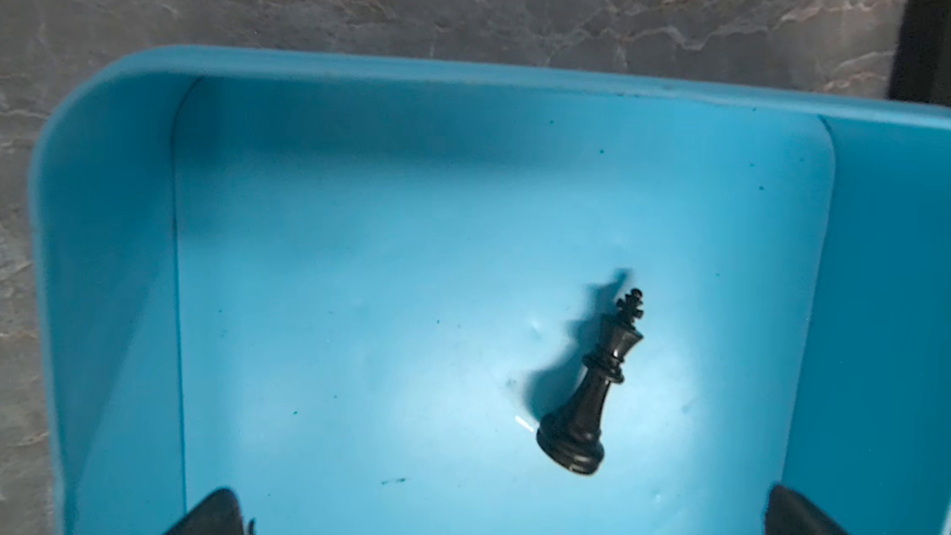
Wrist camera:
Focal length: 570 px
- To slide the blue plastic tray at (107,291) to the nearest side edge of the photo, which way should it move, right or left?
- Left.
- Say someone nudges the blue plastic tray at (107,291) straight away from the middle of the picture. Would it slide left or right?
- Left.
